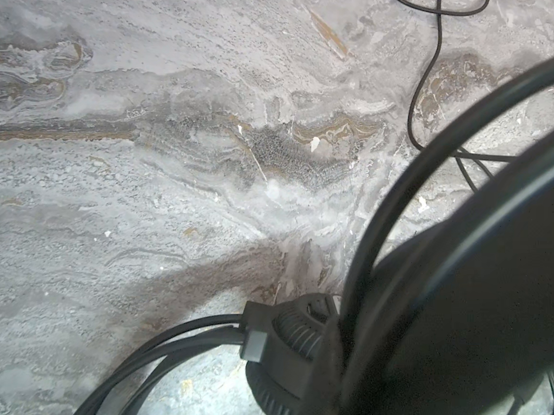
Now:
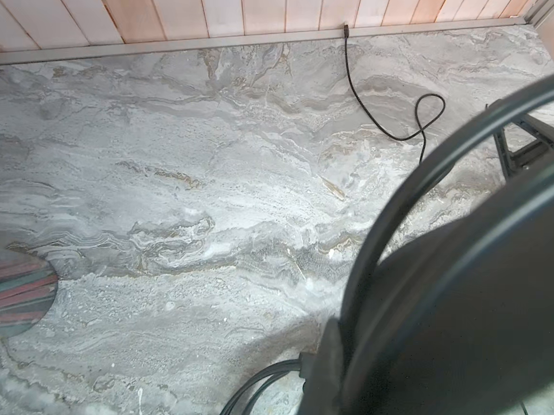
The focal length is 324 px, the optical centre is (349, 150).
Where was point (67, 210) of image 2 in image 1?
out of view
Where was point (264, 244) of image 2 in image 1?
[194, 111]
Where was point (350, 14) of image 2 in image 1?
out of view
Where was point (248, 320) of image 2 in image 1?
[155, 239]
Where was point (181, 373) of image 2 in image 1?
[10, 322]
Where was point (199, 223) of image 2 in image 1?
[58, 48]
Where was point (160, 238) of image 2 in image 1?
out of view
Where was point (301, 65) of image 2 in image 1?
out of view
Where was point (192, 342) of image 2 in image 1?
[36, 269]
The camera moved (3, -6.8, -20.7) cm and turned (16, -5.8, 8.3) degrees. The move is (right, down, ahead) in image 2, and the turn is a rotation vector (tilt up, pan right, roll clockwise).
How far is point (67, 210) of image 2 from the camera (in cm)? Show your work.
Match in image 1: out of view, so can't triangulate
Estimated depth ~ 42.8 cm
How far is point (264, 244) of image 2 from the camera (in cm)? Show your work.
Match in image 1: (194, 111)
Lens distortion: small, but non-square pixels can throw off triangulation
Estimated depth ~ 46.3 cm
